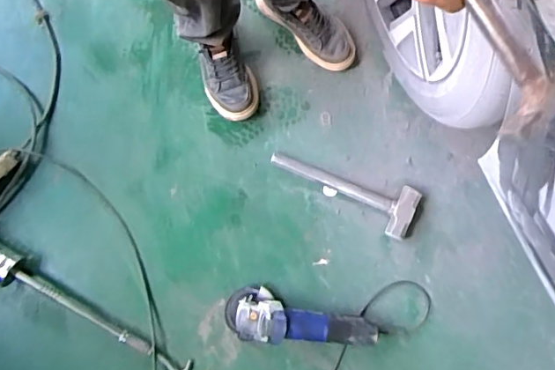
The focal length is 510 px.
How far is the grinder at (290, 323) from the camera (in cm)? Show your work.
Edges: (224, 309), (379, 328)
Real size ≈ 29.7 cm
Apparent size = sqrt((379 - 224)^2 + (328 - 309)^2) = 156 px
Distance from the camera = focal length * real size / apparent size = 510 * 29.7 / 156 = 97.1 cm
